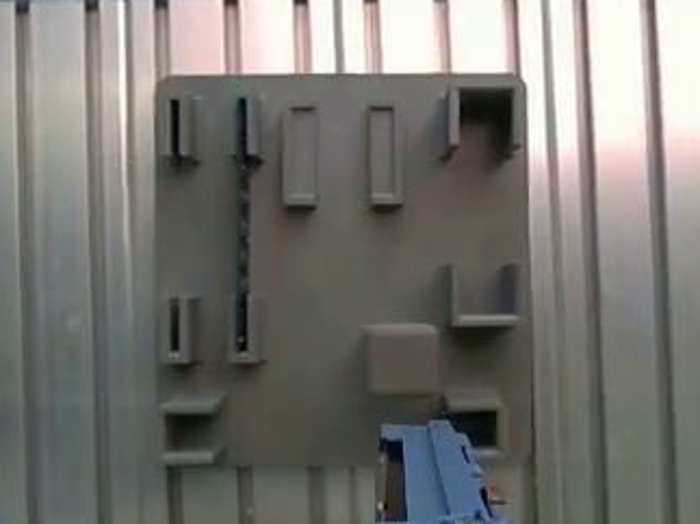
pixel (291, 137) z-depth: 18 in
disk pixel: Not found
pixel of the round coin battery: Round coin battery not visible
depth to the grey fixture seen at (339, 280): 19 in
